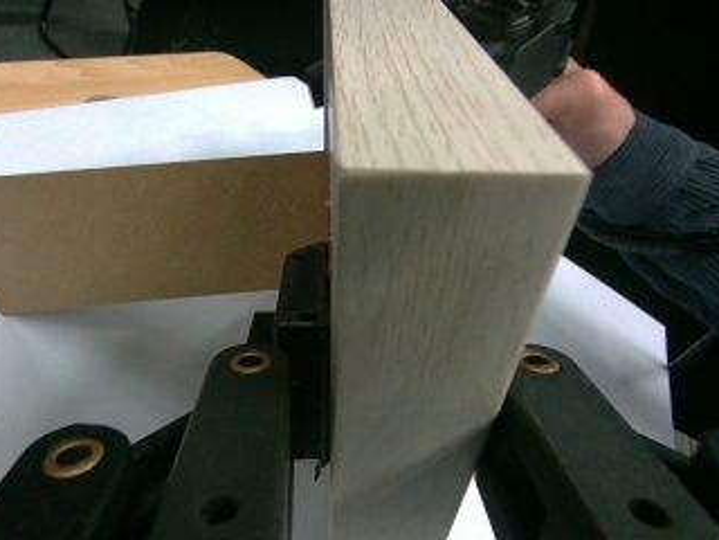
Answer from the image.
Is pixel 46,403 less than 9.9 in from the camera?
Yes.
So how far away from us is the prop at 140,230 in this picture?
7.6 in.
Distance of pixel 657,250 from camera < 9 in?
No.
